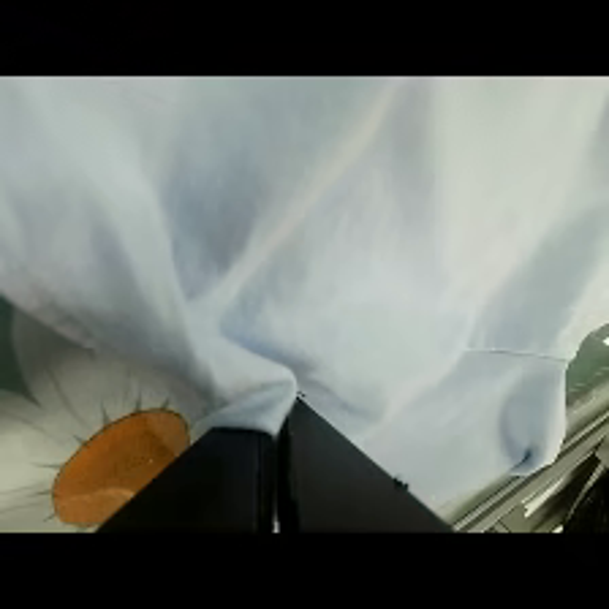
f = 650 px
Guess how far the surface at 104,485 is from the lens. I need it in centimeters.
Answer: 16.2
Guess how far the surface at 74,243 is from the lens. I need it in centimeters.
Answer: 11.9
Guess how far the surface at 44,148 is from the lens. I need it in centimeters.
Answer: 10.7
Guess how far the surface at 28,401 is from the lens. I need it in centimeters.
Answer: 13.3
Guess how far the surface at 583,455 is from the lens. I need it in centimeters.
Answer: 51.3
